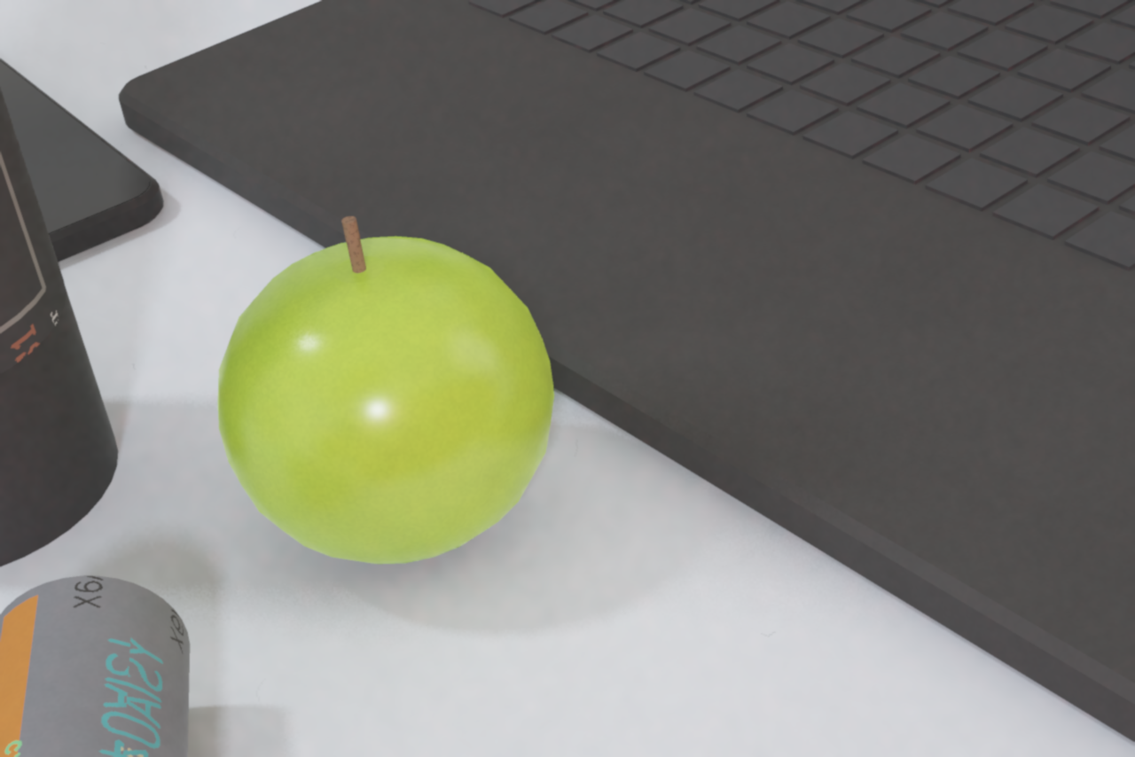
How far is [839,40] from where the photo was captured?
1.518 ft

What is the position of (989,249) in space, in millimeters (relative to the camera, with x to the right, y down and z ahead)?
(90, -28, 375)

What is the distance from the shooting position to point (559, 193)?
1.361 ft

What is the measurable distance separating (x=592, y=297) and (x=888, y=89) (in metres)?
0.11

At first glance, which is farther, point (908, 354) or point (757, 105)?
point (757, 105)

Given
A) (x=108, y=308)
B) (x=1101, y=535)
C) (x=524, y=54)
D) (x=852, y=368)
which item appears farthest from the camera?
(x=524, y=54)

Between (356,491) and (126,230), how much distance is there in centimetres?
17.4

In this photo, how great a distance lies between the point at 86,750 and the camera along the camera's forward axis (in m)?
0.26

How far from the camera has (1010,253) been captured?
37.2cm

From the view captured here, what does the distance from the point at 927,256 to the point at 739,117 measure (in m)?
0.08

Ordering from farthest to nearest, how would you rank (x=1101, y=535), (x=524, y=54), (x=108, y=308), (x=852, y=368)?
(x=524, y=54) > (x=108, y=308) > (x=852, y=368) > (x=1101, y=535)

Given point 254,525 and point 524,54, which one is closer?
point 254,525

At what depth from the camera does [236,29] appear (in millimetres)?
545

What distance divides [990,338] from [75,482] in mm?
184

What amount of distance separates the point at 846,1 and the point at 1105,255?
0.14 meters

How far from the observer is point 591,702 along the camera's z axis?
0.30 m

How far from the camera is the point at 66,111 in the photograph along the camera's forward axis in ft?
1.61

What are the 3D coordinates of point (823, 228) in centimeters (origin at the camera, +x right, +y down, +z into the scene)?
(5.7, -3.3, 38.9)

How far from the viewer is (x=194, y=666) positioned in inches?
12.39

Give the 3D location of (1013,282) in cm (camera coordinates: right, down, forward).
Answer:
(9.2, -2.0, 36.4)

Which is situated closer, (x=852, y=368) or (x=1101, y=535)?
(x=1101, y=535)

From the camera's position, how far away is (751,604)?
0.31 meters

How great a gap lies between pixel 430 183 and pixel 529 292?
5.9 centimetres
